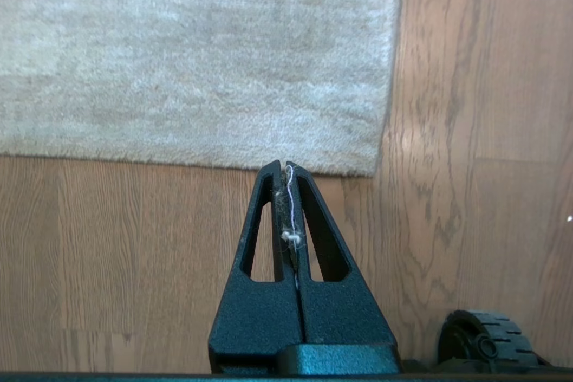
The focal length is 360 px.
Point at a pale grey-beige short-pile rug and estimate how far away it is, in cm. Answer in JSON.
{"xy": [210, 79], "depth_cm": 52.5}
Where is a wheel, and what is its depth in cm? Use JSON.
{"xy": [482, 336], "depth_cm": 46.7}
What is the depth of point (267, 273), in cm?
56.6
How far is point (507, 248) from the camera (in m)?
0.559
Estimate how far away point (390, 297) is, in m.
0.571
